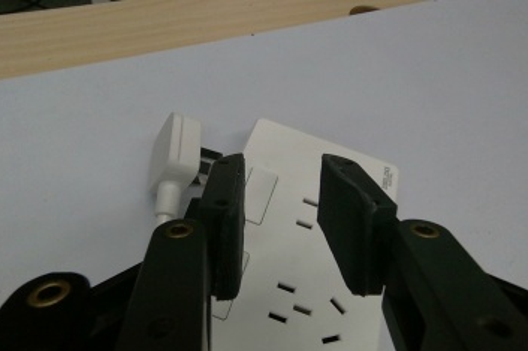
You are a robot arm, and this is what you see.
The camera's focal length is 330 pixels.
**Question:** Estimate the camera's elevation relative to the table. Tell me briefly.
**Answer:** The camera is at 16.6 centimetres.

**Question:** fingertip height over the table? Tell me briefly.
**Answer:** The tips are 6.6 centimetres up.

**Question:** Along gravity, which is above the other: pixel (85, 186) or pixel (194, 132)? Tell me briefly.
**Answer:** It's pixel (194, 132).

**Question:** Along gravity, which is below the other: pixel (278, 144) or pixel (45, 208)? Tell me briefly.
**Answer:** Pixel (45, 208) is lower.

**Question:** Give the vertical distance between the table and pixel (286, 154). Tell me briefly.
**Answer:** Its height is 2.4 centimetres.

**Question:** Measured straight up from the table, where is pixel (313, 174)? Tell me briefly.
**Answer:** Its height is 2.4 centimetres.

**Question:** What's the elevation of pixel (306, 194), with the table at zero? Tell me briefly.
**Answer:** It's 2.4 centimetres up.

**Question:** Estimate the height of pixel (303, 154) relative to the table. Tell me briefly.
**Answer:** Its height is 2.4 centimetres.

